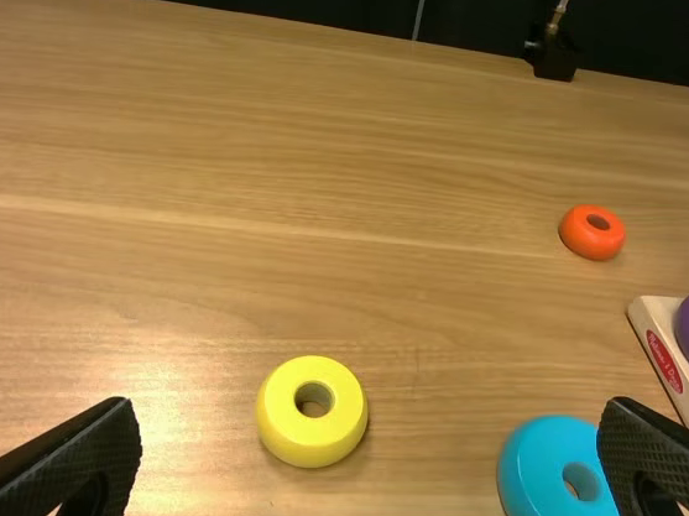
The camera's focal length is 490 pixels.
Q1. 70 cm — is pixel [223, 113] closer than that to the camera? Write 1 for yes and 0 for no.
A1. 1

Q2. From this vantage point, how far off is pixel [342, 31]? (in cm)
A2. 55 cm

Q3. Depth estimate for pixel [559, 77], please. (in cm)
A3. 55 cm

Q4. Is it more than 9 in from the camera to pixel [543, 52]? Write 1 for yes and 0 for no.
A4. 1

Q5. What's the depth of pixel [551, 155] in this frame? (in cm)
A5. 42 cm

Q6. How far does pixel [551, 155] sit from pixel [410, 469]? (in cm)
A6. 32 cm

